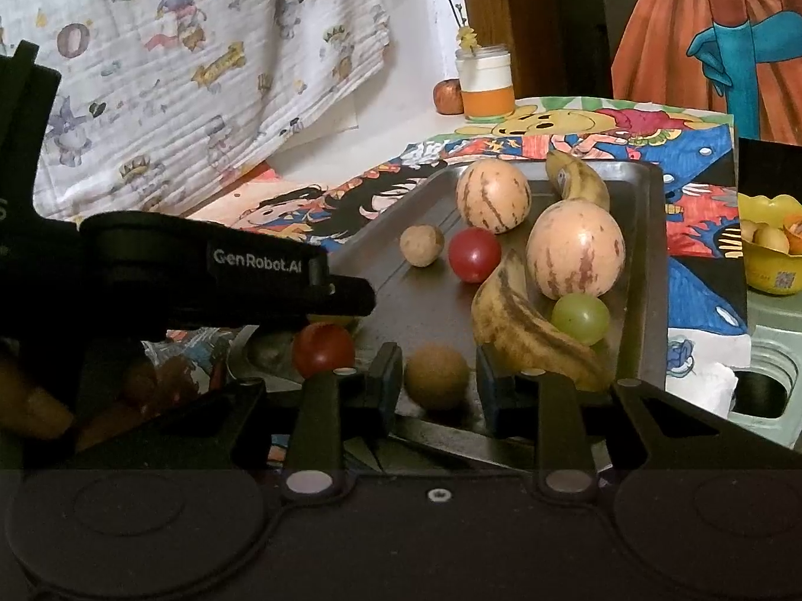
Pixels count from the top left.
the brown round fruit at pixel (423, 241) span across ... 2.8 cm.
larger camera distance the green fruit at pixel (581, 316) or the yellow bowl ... The yellow bowl.
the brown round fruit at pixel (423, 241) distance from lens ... 27.9 cm.
